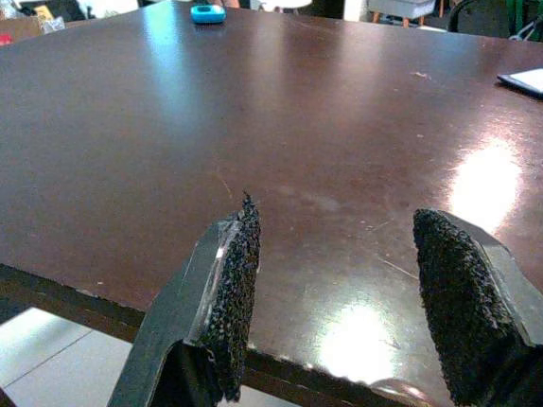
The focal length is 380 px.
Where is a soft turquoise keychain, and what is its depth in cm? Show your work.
Location: (202, 13)
Edges: (191, 14), (225, 14)
Apparent size = 225 − 191 = 34 px
Real size ≈ 5.9 cm
Depth = focal length × real size ÷ apparent size = 380 × 5.9 ÷ 34 = 65.9 cm
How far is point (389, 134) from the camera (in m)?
0.347
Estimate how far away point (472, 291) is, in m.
0.078
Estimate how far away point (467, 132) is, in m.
0.350
